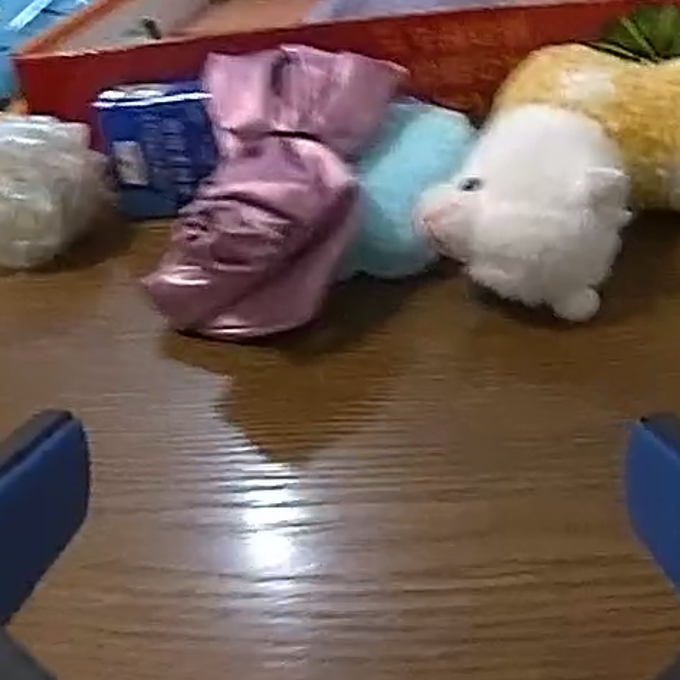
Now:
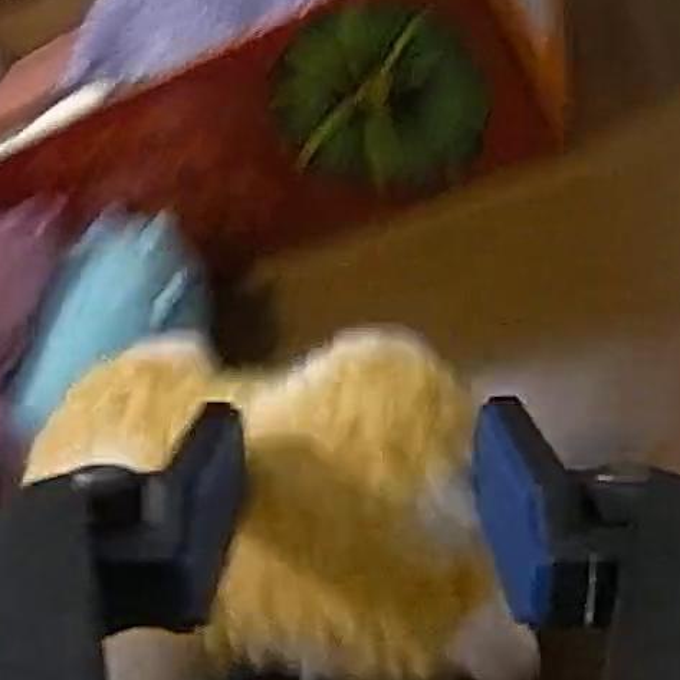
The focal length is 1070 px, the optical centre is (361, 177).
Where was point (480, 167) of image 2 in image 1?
out of view
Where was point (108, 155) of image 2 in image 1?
[455, 45]
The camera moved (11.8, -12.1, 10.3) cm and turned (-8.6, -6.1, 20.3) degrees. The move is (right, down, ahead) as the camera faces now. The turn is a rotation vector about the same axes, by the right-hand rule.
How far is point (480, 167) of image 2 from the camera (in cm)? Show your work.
Match in image 1: out of view, so can't triangulate
Depth by eye ~ 28.1 cm
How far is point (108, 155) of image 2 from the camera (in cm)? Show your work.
Match in image 1: (455, 45)
Lens distortion: small
Without the rotation = (455, 45) rotated by (8.6, 6.1, -20.3) degrees = (491, -168)
Disparity in x = 491 - 108 = 383 px
Pixels from centre = 491 - 361 = 130 px
Depth = (focal length * move right - pixels from centre * move ahead) / disparity = (1070 * 11.8 - 130 * 10.3) / 383 = (12626 - 1339) / 383 = 11287 / 383 = 29.5 cm
